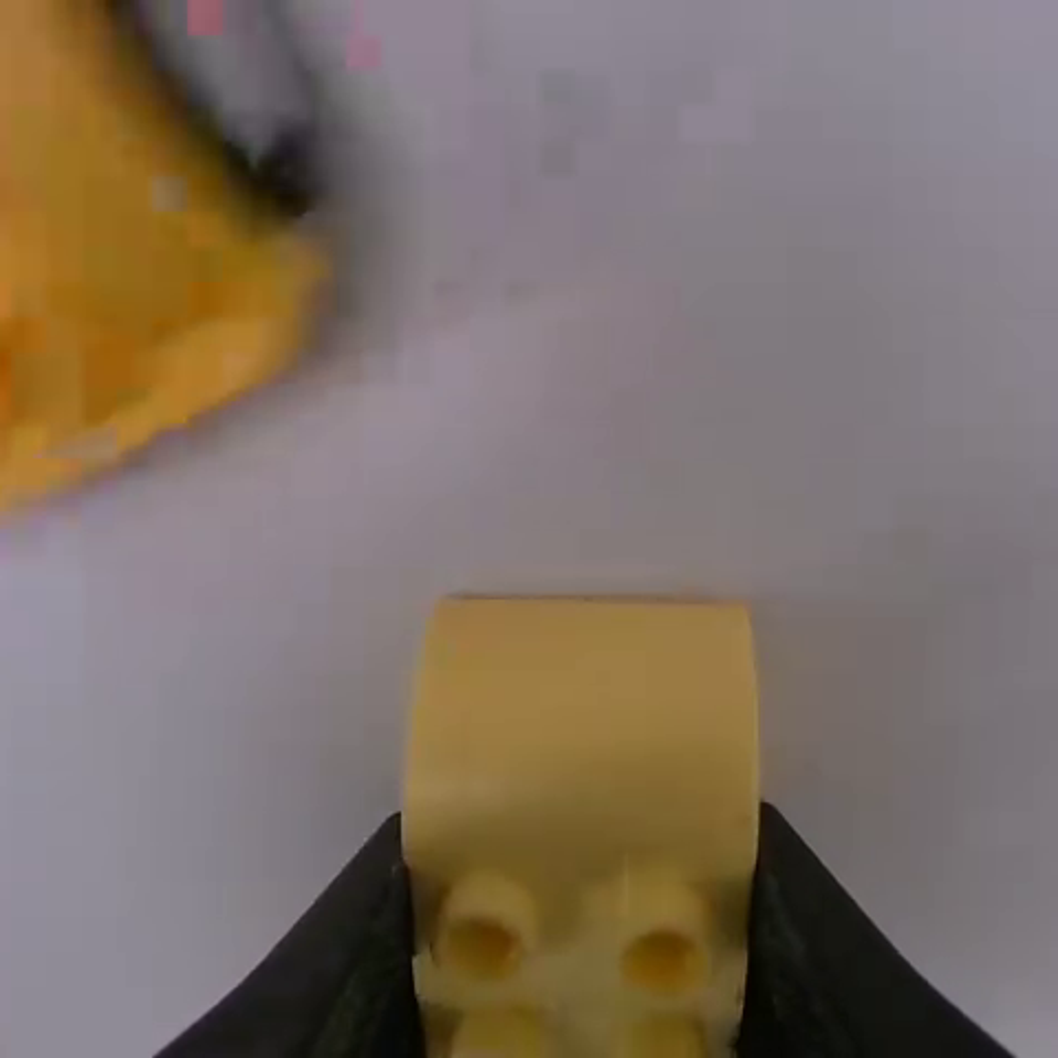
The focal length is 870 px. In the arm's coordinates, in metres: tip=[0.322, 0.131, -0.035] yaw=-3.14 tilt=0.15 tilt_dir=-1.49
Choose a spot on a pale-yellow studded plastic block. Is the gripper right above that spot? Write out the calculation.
Pale-yellow studded plastic block: at (580, 706)
Where the gripper would land: (584, 855)
Offset right in the image ≈ 0.000 m
Offset up in the image ≈ 0.024 m
Image right, in the arm's axes = (cos(yaw), sin(yaw)) = (cos(-3.14), sin(-3.14)) = (-1.000, -0.002)
Image up, in the arm's axes = (-sin(yaw), cos(yaw)) = (0.002, -1.000)
Move = offset right × image right + offset up × image up = 0.000 × (-1.000, -0.002) + 0.024 × (0.002, -1.000) = (0.000, -0.024) m
New position = tip + move = (0.322, 0.131) + (0.000, -0.024) = (0.322, 0.107) m
Length of the move = √(0.000² + (-0.024)²) = 0.024 m
Lined up (within 0.02 m)? 0.024 ≥ 0.02, so no
